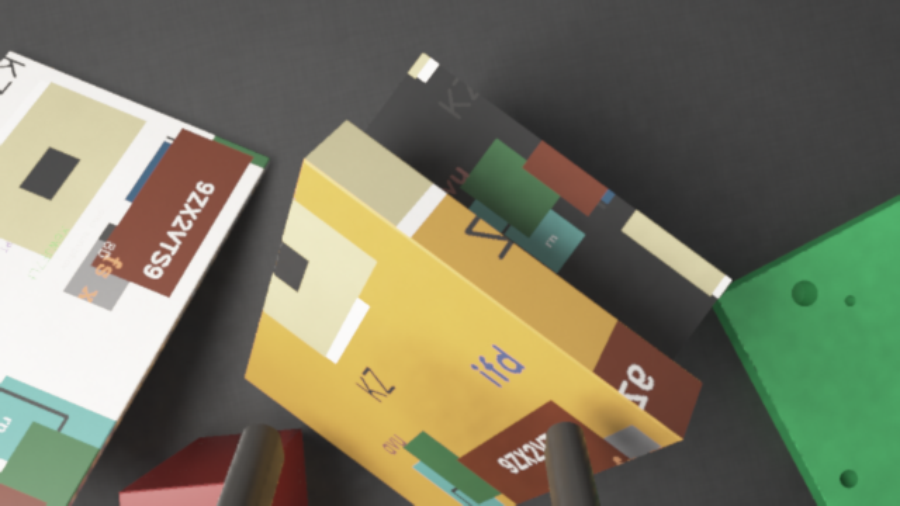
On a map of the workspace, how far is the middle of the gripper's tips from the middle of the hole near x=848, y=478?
About 196 millimeters.
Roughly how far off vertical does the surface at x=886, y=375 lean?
About 90 degrees.
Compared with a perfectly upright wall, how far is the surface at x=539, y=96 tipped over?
About 90 degrees.
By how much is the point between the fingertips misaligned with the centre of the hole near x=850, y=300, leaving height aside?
About 192 millimeters.
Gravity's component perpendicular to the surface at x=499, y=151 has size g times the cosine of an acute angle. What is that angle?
About 0 degrees.
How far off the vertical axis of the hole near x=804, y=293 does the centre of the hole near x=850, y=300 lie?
About 21 millimeters.
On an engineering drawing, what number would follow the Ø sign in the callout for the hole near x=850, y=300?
About 5 millimeters.
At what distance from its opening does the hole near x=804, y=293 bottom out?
About 11 millimeters.
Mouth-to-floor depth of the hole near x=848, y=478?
About 11 millimeters.
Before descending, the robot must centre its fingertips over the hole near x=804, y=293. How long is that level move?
About 172 millimeters.
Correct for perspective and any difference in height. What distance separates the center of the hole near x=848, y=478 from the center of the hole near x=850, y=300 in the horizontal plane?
About 81 millimeters.
